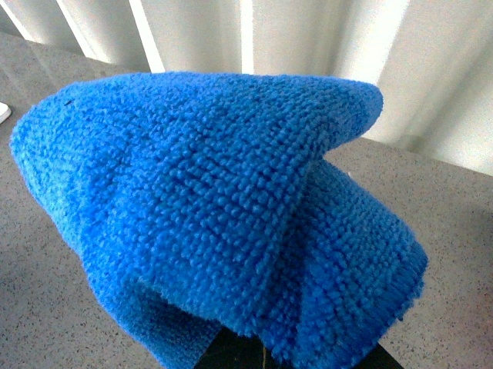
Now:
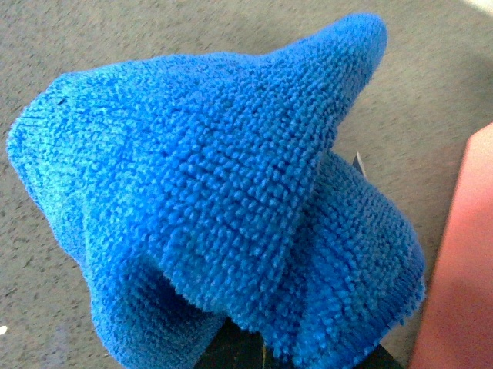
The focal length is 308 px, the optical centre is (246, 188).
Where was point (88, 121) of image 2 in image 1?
moved
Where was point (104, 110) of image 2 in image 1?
moved
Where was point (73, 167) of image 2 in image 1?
moved
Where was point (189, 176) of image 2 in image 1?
moved
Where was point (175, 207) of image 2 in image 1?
moved
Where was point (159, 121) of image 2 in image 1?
moved
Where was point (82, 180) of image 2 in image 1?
moved
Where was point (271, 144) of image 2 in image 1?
moved
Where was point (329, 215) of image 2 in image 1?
moved
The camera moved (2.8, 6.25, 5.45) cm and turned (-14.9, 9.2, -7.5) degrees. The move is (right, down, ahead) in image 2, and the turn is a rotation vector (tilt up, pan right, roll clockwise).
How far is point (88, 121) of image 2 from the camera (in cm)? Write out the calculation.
Match in image 1: it moved, so can't triangulate
Estimated depth: about 7.6 cm
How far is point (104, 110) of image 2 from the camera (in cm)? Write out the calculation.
Match in image 1: it moved, so can't triangulate
Estimated depth: about 7.5 cm
